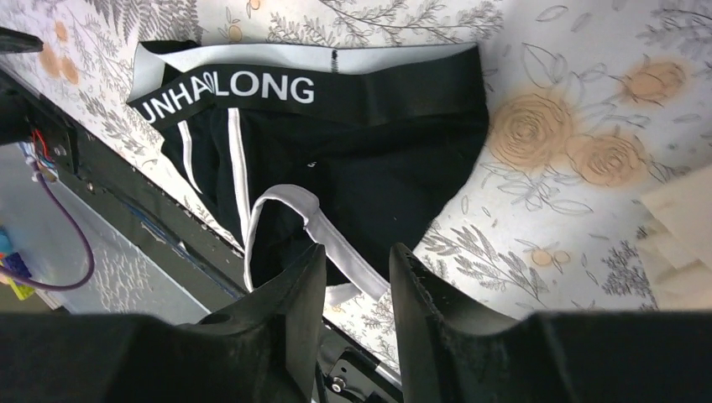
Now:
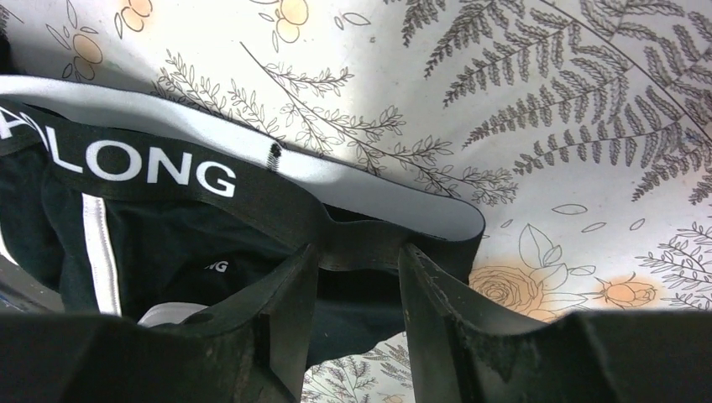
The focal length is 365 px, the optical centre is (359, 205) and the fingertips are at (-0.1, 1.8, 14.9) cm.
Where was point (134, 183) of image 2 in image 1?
[255, 97]
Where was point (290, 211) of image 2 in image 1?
[347, 97]
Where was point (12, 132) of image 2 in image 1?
[200, 96]
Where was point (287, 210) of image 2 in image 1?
[345, 96]
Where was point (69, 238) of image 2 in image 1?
[221, 145]
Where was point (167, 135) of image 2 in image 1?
[272, 65]
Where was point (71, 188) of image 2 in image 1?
[223, 108]
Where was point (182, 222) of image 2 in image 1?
[284, 130]
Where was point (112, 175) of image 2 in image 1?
[243, 92]
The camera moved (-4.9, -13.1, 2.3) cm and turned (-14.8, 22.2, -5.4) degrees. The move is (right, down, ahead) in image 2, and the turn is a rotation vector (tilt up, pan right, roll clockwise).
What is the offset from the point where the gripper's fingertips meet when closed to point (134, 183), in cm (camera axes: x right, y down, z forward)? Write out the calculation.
Same point in image 1: (255, 97)
Lens distortion: small
Corrected for the turn = (255, 97) rotated by (14.8, -22.2, 5.4) degrees = (62, -82)
Parallax in y = -82 - 183 = -265 px
Pixels from centre = -82 - 205 = -287 px
Depth = (focal length · move down - pixels from centre · move ahead) / parallax = (365 · (-13.1) - (-287) · 2.3) / (-265) = (-4781.5 - (-660.1)) / (-265) = -4121.4 / (-265) = 15.6 cm
Right of the camera ≈ -9.8 cm
Down from the camera ≈ -1.0 cm
From the fingertips = (right, down, depth) - fingertips = (-9.8, -1.0, 15.6) - (-0.1, 1.8, 14.9) = (-9.7, -2.8, 0.7) cm
Between the fingers? no
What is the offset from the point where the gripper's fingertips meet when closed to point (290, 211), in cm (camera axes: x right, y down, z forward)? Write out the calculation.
Same point in image 1: (347, 97)
Lens distortion: small
Corrected for the turn = (347, 97) rotated by (14.8, -22.2, 5.4) degrees = (202, -43)
Parallax in y = -43 - 211 = -254 px
Pixels from centre = -43 - 205 = -248 px
Depth = (focal length · move down - pixels from centre · move ahead) / parallax = (365 · (-13.1) - (-248) · 2.3) / (-254) = (-4781.5 - (-570.4)) / (-254) = -4211.1 / (-254) = 16.6 cm
Right of the camera = (x - centre x) · depth / focal length = (290 - 359) · 16.6 / 365 = -3.1 cm
Down from the camera = (y - centre y) · depth / focal length = (211 - 205) · 16.6 / 365 = 0.3 cm
From the fingertips = (right, down, depth) - fingertips = (-3.1, 0.3, 16.6) - (-0.1, 1.8, 14.9) = (-3.0, -1.5, 1.7) cm
Between the fingers? no
